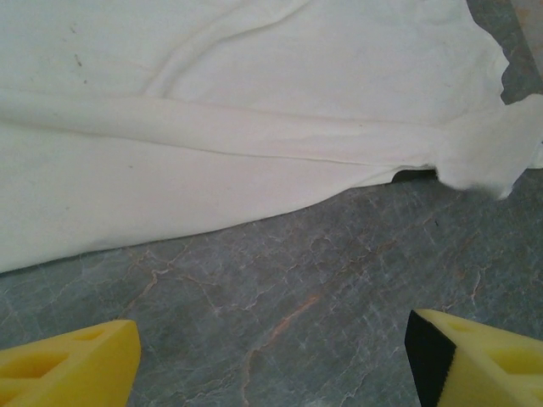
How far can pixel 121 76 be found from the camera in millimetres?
265

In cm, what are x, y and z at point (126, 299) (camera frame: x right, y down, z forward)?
(-9.7, 6.6, 22.8)

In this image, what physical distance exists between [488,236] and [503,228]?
0.117ft

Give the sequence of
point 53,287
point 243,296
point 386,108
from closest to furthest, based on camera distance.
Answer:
point 53,287 < point 243,296 < point 386,108

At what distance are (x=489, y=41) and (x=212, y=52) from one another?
461 millimetres

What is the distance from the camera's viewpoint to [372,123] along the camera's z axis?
1.193 feet

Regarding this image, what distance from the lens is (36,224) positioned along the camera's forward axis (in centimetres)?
21.7

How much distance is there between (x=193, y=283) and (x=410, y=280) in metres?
0.217

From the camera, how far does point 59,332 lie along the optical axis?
20.8 centimetres

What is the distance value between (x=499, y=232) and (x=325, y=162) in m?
0.256

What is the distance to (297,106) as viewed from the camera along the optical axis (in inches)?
12.97

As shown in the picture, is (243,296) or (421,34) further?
(421,34)

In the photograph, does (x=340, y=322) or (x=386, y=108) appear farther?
(x=386, y=108)

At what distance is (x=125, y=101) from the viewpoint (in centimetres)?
26.1

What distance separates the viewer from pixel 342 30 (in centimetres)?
38.4

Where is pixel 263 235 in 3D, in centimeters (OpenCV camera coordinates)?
(-0.3, 2.6, 28.1)

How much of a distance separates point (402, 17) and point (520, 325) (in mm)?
409

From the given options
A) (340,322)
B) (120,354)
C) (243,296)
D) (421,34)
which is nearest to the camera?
(120,354)

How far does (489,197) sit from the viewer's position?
0.418 metres

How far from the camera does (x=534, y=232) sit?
17.33 inches

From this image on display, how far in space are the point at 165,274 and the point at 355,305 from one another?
0.554 ft

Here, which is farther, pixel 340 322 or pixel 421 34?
pixel 421 34

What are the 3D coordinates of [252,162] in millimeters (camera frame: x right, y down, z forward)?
(-13, -37, 293)
